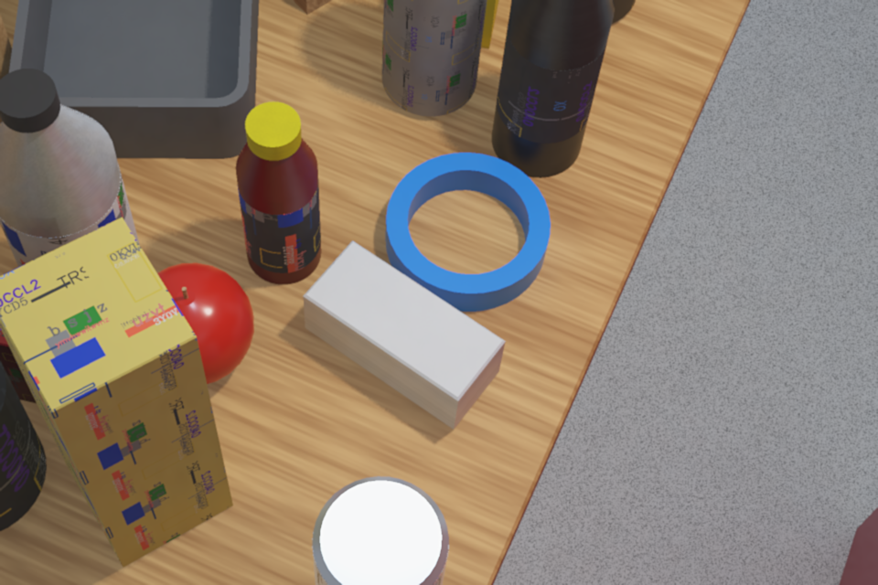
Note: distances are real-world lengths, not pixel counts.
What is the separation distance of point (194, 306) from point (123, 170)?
0.161 m

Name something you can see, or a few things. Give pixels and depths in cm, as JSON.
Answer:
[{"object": "block", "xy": [402, 334], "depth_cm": 82.5}]

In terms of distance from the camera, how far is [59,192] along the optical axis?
2.404 feet

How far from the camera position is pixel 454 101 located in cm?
93.8

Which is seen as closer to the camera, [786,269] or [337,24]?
[337,24]

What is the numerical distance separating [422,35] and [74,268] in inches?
12.41

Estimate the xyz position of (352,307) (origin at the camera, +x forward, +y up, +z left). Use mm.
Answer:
(831, -9, 50)

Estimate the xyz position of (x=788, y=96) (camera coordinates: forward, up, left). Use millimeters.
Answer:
(2004, 276, -492)

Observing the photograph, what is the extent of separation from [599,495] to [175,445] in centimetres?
106.5

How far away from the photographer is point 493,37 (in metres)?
0.987

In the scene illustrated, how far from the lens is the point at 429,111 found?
0.941 meters

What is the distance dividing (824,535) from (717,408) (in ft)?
0.649

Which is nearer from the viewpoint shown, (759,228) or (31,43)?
(31,43)

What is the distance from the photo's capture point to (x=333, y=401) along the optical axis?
850 mm

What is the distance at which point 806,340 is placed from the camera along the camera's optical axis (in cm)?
182.1

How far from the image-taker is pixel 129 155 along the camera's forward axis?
92.1cm

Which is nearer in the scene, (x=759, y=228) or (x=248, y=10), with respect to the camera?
(x=248, y=10)

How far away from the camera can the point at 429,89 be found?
3.014 feet
